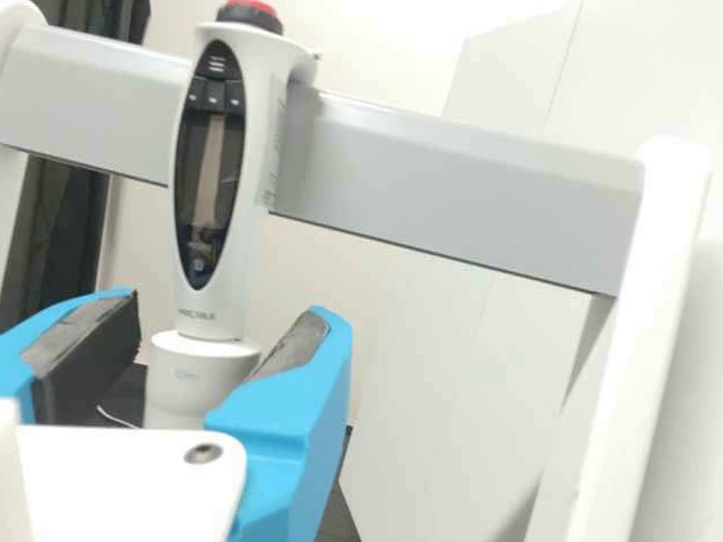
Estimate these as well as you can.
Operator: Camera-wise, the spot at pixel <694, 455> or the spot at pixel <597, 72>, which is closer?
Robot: The spot at pixel <694, 455>
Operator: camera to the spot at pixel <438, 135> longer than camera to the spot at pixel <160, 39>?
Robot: No
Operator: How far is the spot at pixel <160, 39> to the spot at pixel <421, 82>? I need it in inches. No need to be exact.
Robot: Approximately 22 in
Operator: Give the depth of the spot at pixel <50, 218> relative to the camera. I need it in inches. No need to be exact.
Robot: Approximately 42 in
